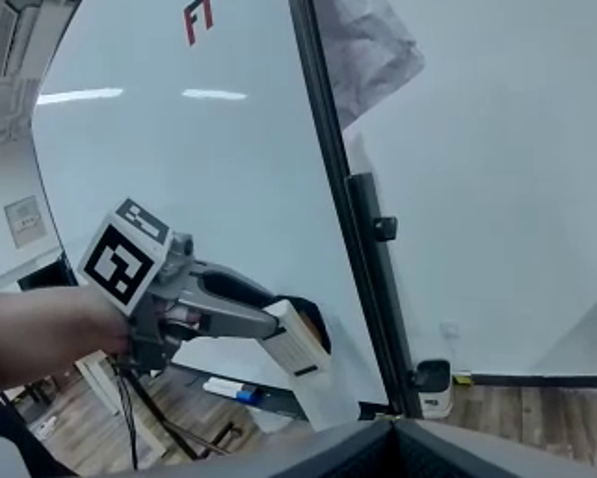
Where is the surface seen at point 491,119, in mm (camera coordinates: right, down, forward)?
(648, -459, 824)

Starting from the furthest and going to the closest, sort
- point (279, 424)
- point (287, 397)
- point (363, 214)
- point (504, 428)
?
1. point (279, 424)
2. point (504, 428)
3. point (287, 397)
4. point (363, 214)

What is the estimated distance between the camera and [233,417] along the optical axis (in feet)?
5.255

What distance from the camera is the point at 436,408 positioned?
1047 mm

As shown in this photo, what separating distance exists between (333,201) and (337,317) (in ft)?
0.472

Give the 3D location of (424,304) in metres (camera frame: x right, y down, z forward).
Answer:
(0.574, 0.295, 1.175)

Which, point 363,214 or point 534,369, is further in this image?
point 534,369

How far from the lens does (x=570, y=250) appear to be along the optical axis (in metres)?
0.743

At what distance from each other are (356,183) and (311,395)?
262 millimetres

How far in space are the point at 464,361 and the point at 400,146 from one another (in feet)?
3.531

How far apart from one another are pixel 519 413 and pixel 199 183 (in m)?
1.485

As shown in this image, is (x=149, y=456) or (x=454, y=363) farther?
(x=149, y=456)

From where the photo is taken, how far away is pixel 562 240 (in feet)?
2.479

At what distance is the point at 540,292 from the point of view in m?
0.846

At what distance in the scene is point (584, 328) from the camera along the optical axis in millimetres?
741

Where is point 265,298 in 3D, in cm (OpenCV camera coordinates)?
(-4.0, 6.8, 33.2)

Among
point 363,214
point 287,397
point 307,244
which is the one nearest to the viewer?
point 363,214

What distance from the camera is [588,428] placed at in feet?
1.939

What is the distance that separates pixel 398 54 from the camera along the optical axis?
246mm

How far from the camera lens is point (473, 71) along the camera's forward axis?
2.686ft

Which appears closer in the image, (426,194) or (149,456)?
(426,194)

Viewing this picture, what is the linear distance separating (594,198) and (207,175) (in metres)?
1.179

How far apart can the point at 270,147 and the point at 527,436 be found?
1.410m
